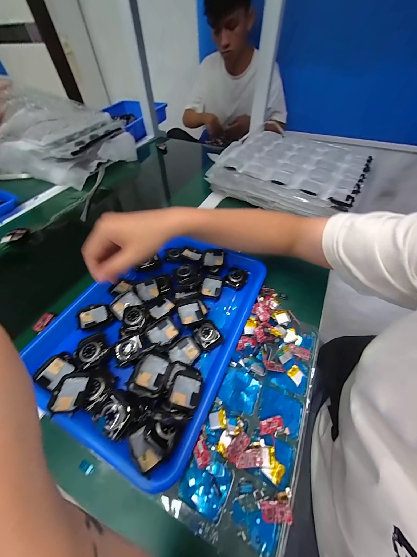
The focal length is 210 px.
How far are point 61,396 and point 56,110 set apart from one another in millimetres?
852

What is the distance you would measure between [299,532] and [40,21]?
197.9 cm

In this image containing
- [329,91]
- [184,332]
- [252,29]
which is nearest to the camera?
[184,332]

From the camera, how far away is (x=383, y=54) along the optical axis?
1.534 feet

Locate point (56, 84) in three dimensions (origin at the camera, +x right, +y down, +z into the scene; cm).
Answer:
(-87.7, -111.7, 120.3)

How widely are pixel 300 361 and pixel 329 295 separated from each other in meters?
0.432

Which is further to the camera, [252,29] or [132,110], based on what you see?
[132,110]

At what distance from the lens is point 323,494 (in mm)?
307

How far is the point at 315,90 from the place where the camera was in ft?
1.976

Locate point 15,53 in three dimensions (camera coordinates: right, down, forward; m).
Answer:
(-1.050, -1.227, 1.136)

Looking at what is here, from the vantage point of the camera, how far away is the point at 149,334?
0.295 metres

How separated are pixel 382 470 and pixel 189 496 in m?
0.180

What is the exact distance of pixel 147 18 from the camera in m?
0.794

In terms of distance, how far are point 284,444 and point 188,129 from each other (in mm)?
1214

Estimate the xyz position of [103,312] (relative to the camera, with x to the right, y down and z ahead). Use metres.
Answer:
(-0.161, 0.052, 0.318)

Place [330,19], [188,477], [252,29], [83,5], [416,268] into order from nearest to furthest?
1. [416,268]
2. [188,477]
3. [330,19]
4. [252,29]
5. [83,5]

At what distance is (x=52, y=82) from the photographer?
1.198m

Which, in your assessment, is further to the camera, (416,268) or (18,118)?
(18,118)

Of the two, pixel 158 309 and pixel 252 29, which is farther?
pixel 252 29

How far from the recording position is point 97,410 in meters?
0.232

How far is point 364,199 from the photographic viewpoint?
100.3cm

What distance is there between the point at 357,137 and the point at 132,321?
1.034 m

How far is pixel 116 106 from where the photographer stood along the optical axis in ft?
3.130
